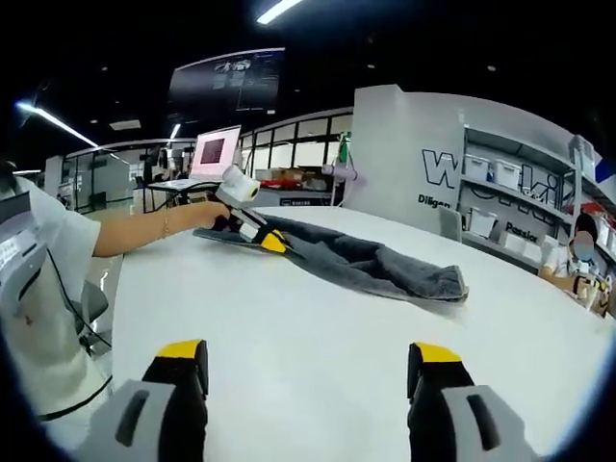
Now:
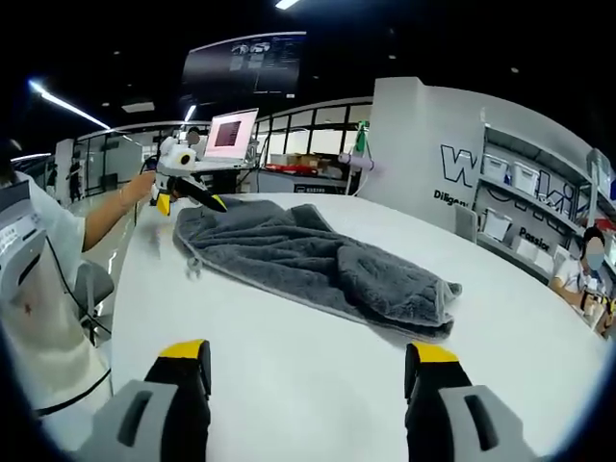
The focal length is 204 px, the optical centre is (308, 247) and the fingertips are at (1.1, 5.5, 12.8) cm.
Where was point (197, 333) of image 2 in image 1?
[196, 334]
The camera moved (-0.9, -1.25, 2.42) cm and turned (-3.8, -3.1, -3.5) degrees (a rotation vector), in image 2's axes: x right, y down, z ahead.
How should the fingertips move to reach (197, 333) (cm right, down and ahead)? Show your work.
In image 1: (196, 334)
Lens distortion: significant, but it mostly cancels in the depth
Without the rotation = (196, 334) rotated by (3.8, 3.1, 3.5) degrees = (208, 310)
Disparity in y = 310 - 333 = -23 px
Pixels from centre = 310 - 247 = 63 px
Depth = (focal length * move down - pixels from centre * move ahead) / disparity = (204 * (-1.25) - 63 * 2.42) / (-23) = (-255 - 152.46) / (-23) = -407.46 / (-23) = 17.7 cm
Right of the camera ≈ -11.6 cm
Down from the camera ≈ 9.0 cm
From the fingertips = (right, down, depth) - fingertips = (-11.6, 9.0, 17.7) - (1.1, 5.5, 12.8) = (-12.7, 3.5, 4.9) cm
Between the fingers? no
